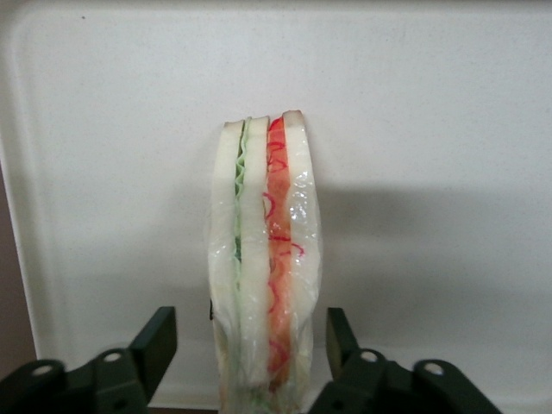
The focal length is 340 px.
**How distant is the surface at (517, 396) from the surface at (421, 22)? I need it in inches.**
10.0in

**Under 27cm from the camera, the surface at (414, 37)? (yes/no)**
yes

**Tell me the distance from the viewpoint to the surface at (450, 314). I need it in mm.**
221mm

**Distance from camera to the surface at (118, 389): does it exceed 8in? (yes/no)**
no

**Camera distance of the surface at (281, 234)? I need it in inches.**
5.9in

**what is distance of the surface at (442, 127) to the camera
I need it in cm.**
19.3cm

